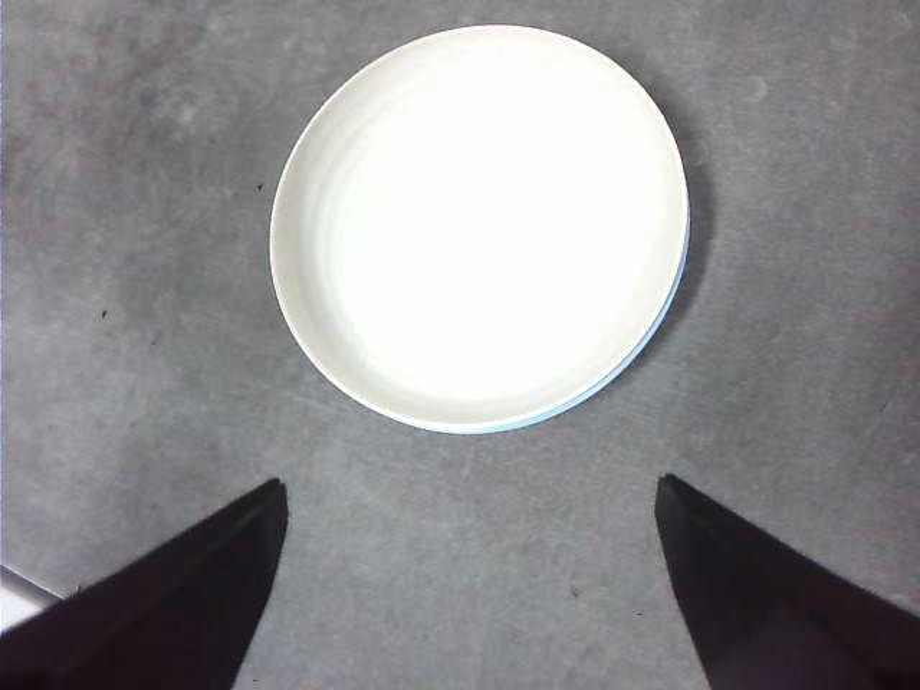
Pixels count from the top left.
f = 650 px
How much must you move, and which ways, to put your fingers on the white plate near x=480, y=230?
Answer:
right by 0.4 centimeters, up by 0.4 centimeters, forward by 23.3 centimeters
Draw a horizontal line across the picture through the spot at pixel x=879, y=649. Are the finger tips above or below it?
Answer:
above
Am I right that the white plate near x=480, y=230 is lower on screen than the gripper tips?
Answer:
no
